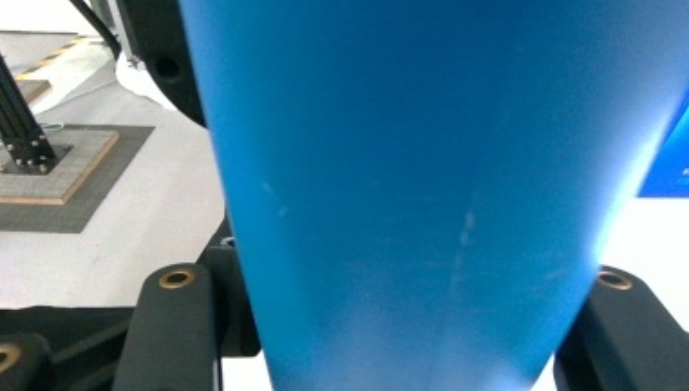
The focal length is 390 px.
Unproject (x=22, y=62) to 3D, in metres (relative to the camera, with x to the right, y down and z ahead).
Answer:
(-1.697, -0.701, 1.989)

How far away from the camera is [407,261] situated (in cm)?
4.8

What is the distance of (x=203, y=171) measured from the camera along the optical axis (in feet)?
4.349

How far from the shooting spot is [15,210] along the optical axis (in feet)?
3.761

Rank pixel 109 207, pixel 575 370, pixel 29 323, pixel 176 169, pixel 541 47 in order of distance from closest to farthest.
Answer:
pixel 541 47 → pixel 575 370 → pixel 29 323 → pixel 109 207 → pixel 176 169

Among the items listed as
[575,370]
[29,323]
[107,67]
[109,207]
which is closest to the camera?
[575,370]

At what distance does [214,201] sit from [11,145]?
672 millimetres

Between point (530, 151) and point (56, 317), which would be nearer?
point (530, 151)

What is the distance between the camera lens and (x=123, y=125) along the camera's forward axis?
1.530m

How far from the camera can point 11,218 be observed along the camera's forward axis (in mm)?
1120

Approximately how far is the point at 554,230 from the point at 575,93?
0.68 inches

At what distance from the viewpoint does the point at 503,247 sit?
0.153 feet

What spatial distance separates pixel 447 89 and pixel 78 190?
1465 millimetres

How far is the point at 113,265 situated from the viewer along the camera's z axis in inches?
39.61

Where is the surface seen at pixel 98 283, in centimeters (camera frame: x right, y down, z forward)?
(-61.5, 21.9, 96.2)

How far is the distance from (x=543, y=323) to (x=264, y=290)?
0.041 meters

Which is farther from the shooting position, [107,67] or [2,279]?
[107,67]

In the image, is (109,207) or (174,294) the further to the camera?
(109,207)

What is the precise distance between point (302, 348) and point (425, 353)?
1.9 cm

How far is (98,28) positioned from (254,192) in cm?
217.4

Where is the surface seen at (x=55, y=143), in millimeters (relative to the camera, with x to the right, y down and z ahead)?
(-1050, -187, 1379)

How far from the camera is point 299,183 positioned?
0.140 feet

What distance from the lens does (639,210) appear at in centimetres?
30.1
